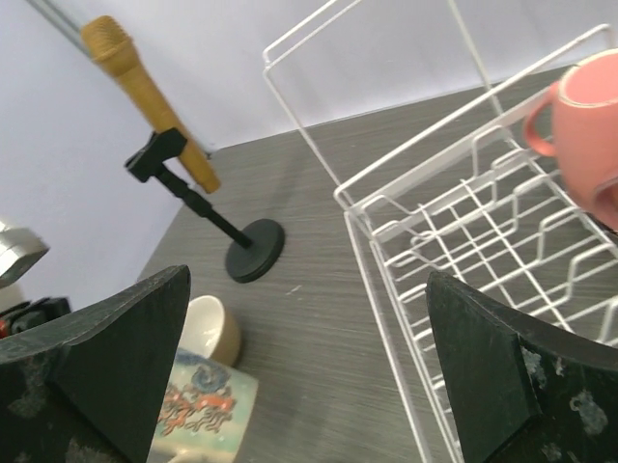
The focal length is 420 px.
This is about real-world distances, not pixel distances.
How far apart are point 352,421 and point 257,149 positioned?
595mm

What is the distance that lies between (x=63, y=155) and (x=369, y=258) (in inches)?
24.96

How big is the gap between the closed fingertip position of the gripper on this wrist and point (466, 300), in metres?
0.058

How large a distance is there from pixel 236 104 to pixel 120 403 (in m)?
0.805

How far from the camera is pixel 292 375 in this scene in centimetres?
46.9

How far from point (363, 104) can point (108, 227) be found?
1.837 feet

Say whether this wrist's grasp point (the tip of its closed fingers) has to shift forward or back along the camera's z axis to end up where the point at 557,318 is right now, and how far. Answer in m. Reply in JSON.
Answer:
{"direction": "forward", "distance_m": 0.169}

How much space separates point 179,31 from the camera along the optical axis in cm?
73.2

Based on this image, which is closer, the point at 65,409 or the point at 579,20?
the point at 65,409

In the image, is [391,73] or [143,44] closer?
[391,73]

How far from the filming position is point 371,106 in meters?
0.706

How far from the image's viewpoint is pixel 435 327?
139mm

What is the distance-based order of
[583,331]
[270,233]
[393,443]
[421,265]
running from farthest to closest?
[270,233] > [421,265] > [393,443] > [583,331]

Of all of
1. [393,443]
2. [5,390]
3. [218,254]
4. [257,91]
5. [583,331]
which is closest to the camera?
[5,390]

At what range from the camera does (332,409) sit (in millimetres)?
414

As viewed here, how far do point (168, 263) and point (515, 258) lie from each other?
61.8cm

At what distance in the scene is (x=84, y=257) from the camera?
2.672 feet

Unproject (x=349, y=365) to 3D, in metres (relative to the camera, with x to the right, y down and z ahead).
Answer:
(0.042, 0.139, 0.433)

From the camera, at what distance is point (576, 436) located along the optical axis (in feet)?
0.215

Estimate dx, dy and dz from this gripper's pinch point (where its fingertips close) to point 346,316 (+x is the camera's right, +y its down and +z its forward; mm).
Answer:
(44, 79, 323)

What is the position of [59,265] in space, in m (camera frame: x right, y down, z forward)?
(-0.468, 0.064, 0.782)

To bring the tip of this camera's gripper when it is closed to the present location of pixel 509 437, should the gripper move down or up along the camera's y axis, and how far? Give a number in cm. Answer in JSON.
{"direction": "down", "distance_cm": 2.6}

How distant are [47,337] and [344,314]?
41.0cm

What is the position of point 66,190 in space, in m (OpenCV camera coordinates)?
(-0.460, -0.078, 0.791)

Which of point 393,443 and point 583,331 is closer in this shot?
point 583,331

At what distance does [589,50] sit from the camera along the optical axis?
48.8 cm

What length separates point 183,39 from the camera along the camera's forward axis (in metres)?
0.744
